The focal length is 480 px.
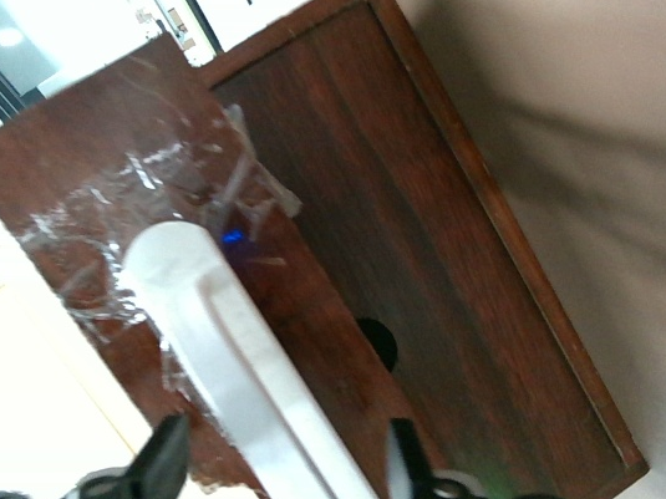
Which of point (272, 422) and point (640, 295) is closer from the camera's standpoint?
point (272, 422)

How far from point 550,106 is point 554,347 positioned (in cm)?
16.6

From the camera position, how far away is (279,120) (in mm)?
253

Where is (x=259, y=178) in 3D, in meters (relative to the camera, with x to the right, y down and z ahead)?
(-0.027, -0.026, 0.175)

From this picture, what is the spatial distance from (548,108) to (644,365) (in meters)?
0.147

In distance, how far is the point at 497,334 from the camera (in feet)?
0.968

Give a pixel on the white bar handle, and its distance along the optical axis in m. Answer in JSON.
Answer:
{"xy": [245, 360], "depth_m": 0.157}

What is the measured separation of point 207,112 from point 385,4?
5.42 inches

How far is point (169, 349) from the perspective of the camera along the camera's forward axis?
0.568ft

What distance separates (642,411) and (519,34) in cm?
22.9

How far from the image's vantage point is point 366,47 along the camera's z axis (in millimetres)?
256

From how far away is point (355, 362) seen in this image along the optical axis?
191 millimetres

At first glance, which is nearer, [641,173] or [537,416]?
[641,173]

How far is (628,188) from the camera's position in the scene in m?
0.187

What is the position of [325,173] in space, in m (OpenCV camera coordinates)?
(-0.004, -0.041, 0.261)

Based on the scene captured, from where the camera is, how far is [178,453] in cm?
14.0

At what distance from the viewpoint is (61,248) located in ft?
0.542

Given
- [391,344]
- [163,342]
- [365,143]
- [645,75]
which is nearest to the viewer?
[645,75]
